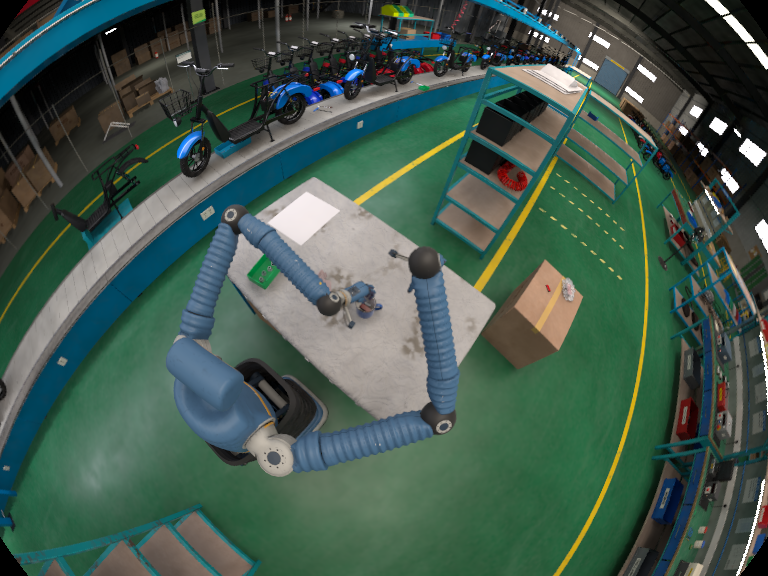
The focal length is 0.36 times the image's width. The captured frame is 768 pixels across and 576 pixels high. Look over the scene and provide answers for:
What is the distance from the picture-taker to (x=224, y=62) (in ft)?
17.220

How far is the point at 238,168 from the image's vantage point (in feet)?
7.181

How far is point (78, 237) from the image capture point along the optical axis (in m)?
2.062

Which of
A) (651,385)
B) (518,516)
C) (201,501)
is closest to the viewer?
(201,501)

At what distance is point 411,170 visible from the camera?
3.098 m

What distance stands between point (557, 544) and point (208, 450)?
296.7 centimetres

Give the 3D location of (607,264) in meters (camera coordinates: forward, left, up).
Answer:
(2.893, -3.050, 0.321)

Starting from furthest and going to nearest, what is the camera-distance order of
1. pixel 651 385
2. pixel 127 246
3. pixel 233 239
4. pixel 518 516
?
pixel 651 385
pixel 127 246
pixel 518 516
pixel 233 239

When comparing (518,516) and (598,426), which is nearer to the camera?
(518,516)

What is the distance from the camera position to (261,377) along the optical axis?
1.137 meters

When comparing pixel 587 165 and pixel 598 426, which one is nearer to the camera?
pixel 598 426

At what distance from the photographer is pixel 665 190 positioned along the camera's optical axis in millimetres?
5498

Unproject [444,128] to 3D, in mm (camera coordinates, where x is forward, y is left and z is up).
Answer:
(3792, -957, 2522)

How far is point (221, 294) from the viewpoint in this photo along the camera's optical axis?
2.058m

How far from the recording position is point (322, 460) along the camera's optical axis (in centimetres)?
69.2

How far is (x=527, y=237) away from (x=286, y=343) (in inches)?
107.10

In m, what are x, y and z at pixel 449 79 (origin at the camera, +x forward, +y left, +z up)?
(4.104, -1.247, 3.968)

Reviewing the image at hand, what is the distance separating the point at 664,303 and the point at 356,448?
505.6cm

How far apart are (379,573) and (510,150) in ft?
10.557

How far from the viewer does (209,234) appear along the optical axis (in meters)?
2.326

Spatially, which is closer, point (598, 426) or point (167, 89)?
point (598, 426)

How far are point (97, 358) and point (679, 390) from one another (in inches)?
259.36

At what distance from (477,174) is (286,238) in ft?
4.968
